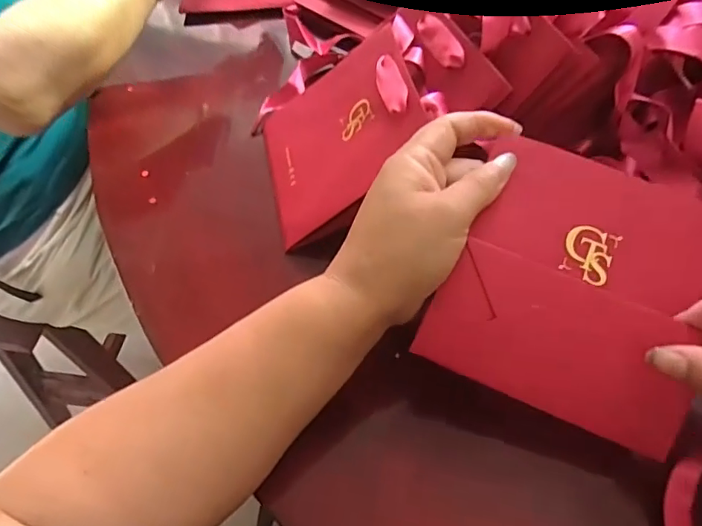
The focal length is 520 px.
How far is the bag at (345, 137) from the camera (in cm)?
40.0
